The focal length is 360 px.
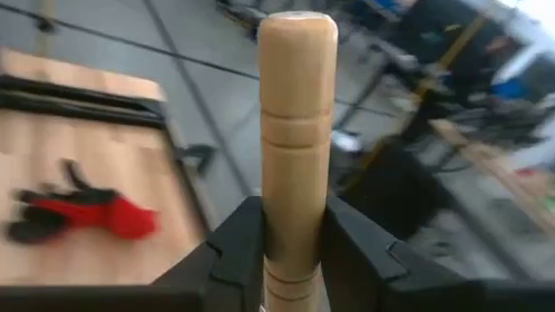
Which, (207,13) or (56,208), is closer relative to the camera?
(56,208)

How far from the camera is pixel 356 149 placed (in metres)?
3.23

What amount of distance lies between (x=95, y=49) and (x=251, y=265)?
291.6 cm

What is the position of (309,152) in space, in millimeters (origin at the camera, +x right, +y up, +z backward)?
(7, 1, -85)

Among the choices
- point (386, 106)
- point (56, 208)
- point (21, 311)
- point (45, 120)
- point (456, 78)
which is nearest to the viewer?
point (21, 311)

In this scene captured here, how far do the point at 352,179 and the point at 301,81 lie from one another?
8.805ft

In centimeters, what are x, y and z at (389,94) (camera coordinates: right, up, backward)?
(176.2, 97.9, -577.2)

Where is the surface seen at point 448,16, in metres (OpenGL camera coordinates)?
(1.189, 0.975, -2.545)

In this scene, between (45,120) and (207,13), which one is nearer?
(45,120)

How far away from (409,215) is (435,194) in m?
0.23

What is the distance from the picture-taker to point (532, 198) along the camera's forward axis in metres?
2.25

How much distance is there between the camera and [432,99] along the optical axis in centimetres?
275.1

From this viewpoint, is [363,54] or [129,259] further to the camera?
[363,54]

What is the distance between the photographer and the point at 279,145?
0.278ft

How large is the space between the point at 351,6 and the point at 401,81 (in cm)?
378.6

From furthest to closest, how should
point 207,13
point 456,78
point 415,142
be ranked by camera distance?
point 207,13 > point 415,142 > point 456,78

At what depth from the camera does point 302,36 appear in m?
0.07

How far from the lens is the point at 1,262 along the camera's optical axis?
411 mm

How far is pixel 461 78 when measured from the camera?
8.684ft

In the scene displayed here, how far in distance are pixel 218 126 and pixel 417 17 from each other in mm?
1728

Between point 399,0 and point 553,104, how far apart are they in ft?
8.94

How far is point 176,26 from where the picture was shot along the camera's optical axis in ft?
12.09

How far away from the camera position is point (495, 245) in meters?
2.32
